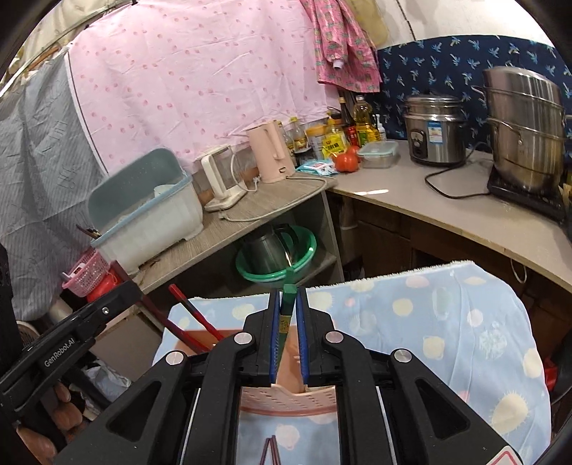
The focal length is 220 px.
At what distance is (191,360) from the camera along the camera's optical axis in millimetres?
67

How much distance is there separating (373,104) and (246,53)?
2.382 feet

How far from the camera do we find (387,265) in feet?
2.88

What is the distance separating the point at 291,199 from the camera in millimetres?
680

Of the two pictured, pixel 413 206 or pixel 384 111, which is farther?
pixel 384 111

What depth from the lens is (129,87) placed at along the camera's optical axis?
1.720ft

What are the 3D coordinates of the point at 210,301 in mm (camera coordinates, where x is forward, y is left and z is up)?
(476, 177, -139)

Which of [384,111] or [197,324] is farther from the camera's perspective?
[384,111]

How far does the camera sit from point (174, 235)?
634 mm

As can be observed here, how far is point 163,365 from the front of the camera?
57 mm

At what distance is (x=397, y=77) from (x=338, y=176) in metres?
0.63

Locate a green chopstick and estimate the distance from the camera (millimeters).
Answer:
[288,308], 115 millimeters

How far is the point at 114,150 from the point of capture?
61.7cm

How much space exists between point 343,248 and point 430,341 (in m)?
0.75

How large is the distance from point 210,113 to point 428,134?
0.82m

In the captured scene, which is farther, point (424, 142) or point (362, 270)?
point (362, 270)

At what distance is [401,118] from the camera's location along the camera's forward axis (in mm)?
926

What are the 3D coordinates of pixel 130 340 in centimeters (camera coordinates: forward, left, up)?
(58.3, 56.0, -35.3)
